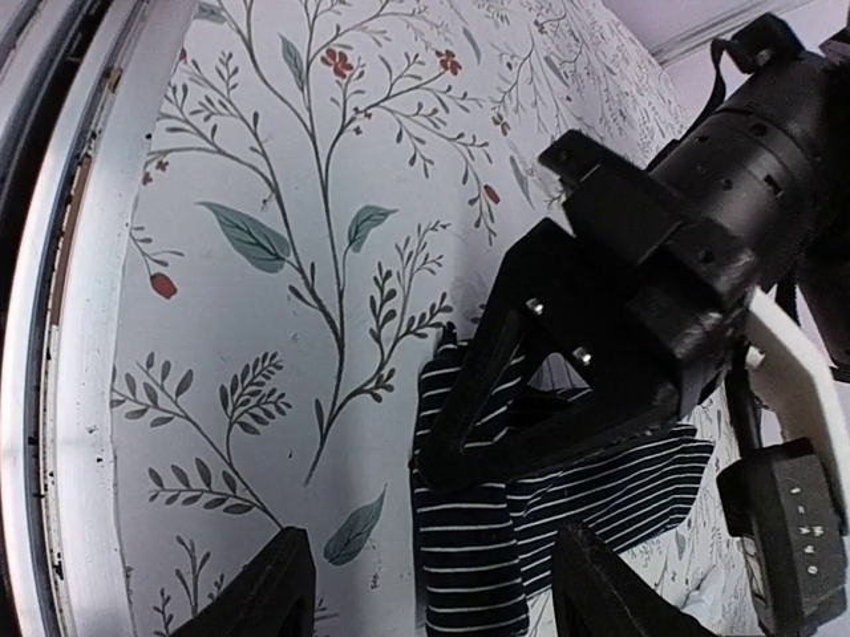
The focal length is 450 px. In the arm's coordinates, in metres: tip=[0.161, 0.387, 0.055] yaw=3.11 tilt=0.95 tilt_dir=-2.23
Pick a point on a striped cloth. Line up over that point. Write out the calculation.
Striped cloth: pixel (485, 536)
Going straight down, the gripper lands at: (333, 517)
Offset right in the picture ≈ 0.036 m
Offset up in the picture ≈ -0.006 m
Picture right, in the arm's axes = (cos(yaw), sin(yaw)) = (cos(3.11), sin(3.11)) = (-1.000, 0.032)
Picture up, in the arm's axes = (-sin(yaw), cos(yaw)) = (-0.032, -1.000)
Move = offset right × picture right + offset up × picture up = 0.036 × (-1.000, 0.032) + (-0.006) × (-0.032, -1.000) = (-0.036, 0.007) m
Target = tip + move = (0.161, 0.387) + (-0.036, 0.007) = (0.125, 0.394) m
Length of the move = √((-0.036)² + 0.007²) = 0.037 m
Already lined up (within 0.02 m)? 0.037 ≥ 0.02, so no
